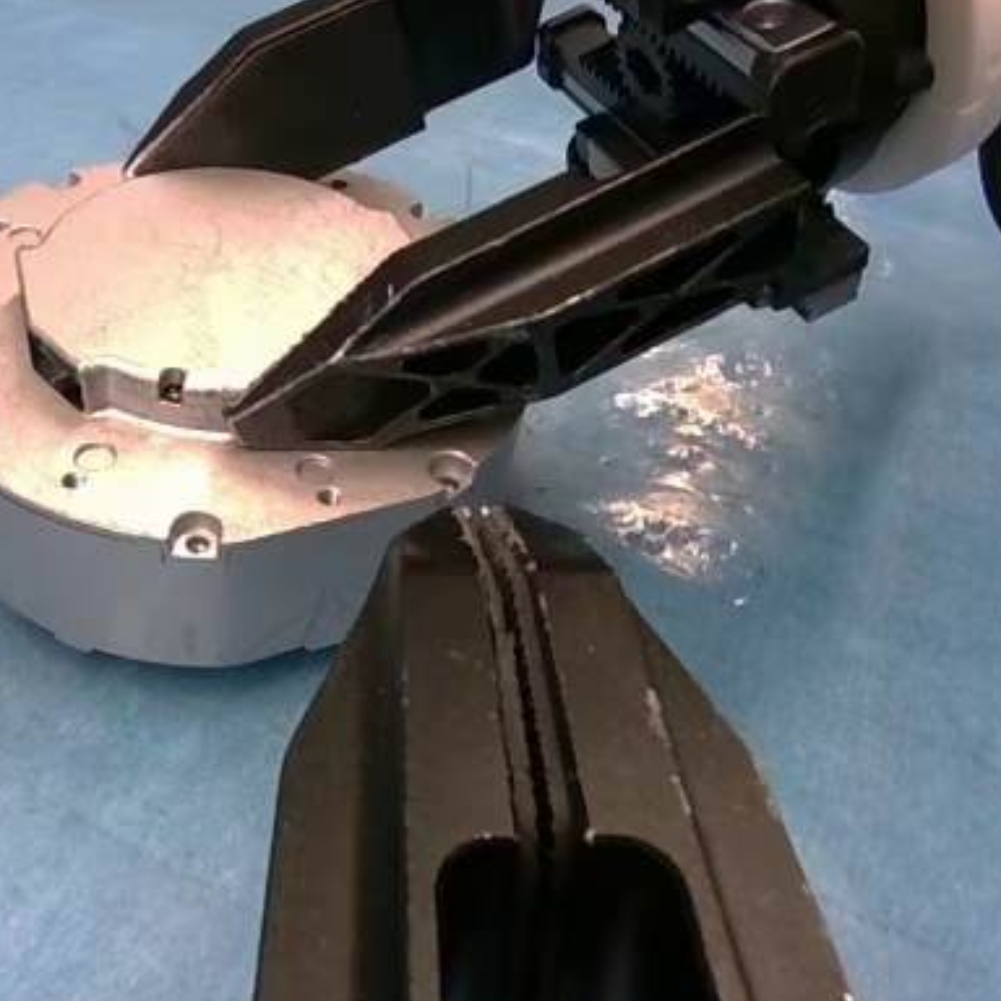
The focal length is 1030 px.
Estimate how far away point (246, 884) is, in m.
0.12
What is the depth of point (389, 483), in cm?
12.7
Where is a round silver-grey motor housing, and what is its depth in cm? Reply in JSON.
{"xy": [84, 327], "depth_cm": 13.0}
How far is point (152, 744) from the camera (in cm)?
13.5
